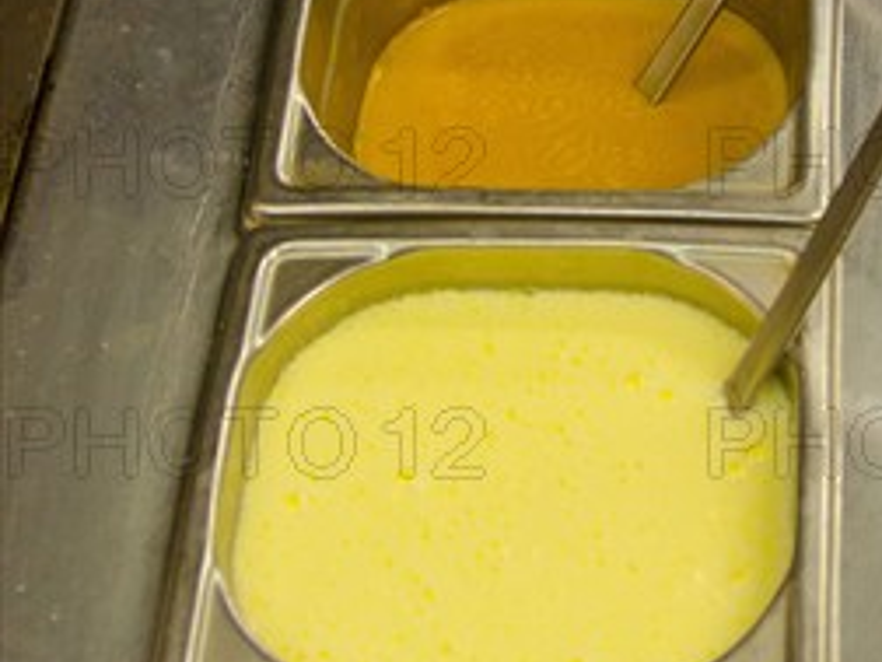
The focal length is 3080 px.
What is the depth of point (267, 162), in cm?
90.9
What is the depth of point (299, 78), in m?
0.929
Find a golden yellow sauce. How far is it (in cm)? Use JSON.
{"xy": [512, 495], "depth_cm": 85.5}
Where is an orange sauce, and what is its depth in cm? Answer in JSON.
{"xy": [561, 96], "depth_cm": 97.6}
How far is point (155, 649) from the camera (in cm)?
81.2
